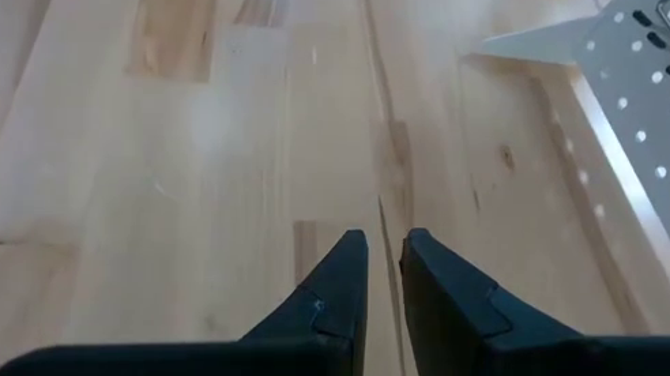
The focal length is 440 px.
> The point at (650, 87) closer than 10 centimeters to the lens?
No.
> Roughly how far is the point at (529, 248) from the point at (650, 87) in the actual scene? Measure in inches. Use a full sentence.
Taking depth into account, the point at (529, 248) and the point at (650, 87) are 5 inches apart.
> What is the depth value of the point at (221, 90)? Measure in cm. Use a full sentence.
In camera coordinates, the point at (221, 90) has a depth of 24 centimeters.
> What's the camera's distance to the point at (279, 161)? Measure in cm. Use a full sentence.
The z-distance from the camera to the point at (279, 161) is 23 centimeters.
